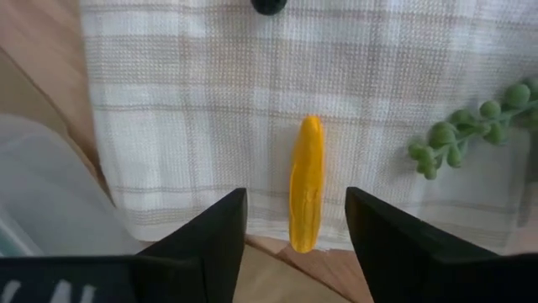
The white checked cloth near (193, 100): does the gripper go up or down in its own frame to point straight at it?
up
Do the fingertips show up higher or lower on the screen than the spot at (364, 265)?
higher
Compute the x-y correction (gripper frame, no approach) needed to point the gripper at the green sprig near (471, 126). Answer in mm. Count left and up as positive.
(-71, 26)
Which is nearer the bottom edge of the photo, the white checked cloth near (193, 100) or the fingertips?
the fingertips
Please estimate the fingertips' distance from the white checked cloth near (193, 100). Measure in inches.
2.4
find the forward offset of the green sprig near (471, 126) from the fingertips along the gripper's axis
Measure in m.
0.013
